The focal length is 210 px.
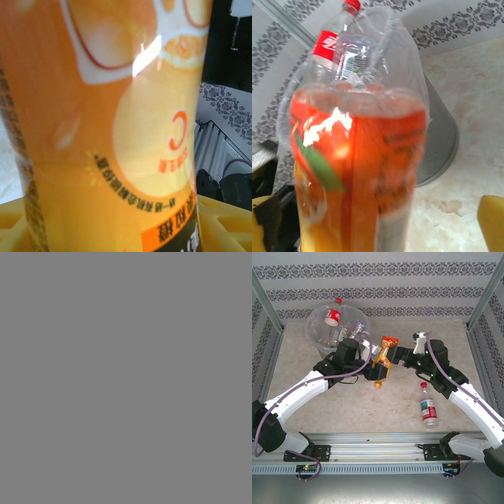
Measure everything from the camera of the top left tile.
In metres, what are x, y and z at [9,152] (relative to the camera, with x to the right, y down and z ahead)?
(-0.181, 0.040, 0.311)

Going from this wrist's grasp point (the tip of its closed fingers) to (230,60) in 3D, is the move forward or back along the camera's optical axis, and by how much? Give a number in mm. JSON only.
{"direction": "forward", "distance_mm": 43}

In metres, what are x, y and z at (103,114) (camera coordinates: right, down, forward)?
(-0.005, -0.003, 0.047)

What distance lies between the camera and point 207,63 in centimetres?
13.8

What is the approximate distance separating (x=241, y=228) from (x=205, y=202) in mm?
14

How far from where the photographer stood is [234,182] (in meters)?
0.39

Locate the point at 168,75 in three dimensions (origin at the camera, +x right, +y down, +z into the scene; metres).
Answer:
(0.010, -0.012, 0.051)

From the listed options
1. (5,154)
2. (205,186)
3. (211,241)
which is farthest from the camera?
(205,186)

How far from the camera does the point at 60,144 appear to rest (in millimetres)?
48

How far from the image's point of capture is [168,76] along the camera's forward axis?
5.1 cm

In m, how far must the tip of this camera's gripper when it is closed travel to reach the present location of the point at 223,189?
0.37

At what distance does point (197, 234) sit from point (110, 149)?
0.04m

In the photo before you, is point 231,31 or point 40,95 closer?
point 40,95

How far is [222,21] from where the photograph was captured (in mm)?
129

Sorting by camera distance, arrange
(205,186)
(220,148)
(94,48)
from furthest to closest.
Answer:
1. (220,148)
2. (205,186)
3. (94,48)

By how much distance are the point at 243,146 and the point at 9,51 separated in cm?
77.6

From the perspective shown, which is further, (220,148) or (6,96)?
(220,148)

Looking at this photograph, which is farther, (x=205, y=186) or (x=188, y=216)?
(x=205, y=186)

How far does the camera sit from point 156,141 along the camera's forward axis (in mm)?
52

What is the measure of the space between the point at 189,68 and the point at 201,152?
0.57 metres

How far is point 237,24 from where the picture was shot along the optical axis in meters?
0.13

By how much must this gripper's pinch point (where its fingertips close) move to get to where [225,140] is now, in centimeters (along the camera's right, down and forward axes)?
(32.8, 1.4, 59.1)

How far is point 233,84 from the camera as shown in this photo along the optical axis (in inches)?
5.36

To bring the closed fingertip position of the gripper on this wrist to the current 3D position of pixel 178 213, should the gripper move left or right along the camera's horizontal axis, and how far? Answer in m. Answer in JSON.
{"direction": "right", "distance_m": 0.017}

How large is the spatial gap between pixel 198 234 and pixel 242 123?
0.68 meters

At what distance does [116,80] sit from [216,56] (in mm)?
116

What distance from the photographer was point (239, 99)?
61.6 centimetres
